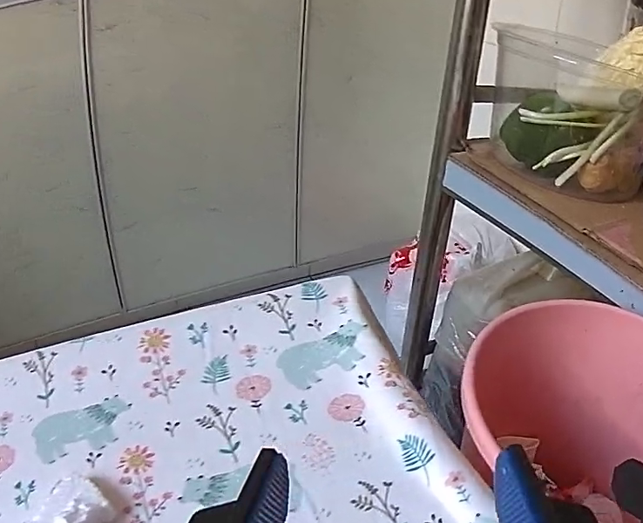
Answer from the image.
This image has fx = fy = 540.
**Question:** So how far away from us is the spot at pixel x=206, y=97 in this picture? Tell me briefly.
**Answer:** The camera sees the spot at pixel x=206, y=97 at a depth of 923 millimeters.

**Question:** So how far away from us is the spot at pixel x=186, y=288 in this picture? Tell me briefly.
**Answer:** The camera sees the spot at pixel x=186, y=288 at a depth of 1107 millimeters.

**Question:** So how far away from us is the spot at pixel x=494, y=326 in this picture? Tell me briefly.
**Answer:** The camera sees the spot at pixel x=494, y=326 at a depth of 368 millimeters.

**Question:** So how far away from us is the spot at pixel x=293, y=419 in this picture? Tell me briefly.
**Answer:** The camera sees the spot at pixel x=293, y=419 at a depth of 310 millimeters.

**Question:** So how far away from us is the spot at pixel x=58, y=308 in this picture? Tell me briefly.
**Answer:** The camera sees the spot at pixel x=58, y=308 at a depth of 975 millimeters.

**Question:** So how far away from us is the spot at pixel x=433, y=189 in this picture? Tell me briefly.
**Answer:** The camera sees the spot at pixel x=433, y=189 at a depth of 653 millimeters.

